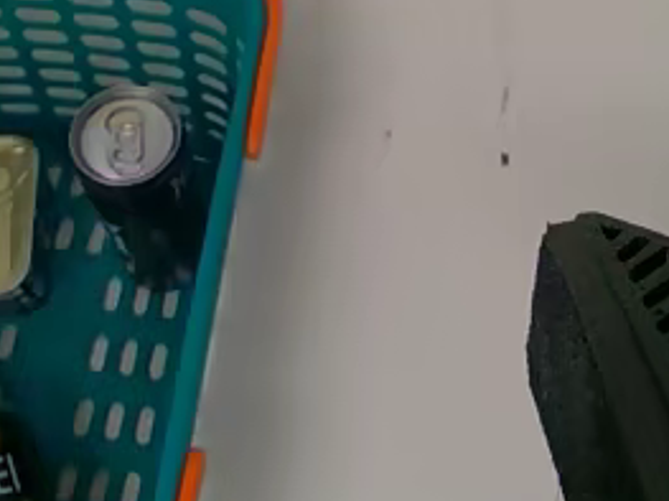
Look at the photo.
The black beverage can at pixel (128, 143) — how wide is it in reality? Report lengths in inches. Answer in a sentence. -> It's about 1.9 in across.
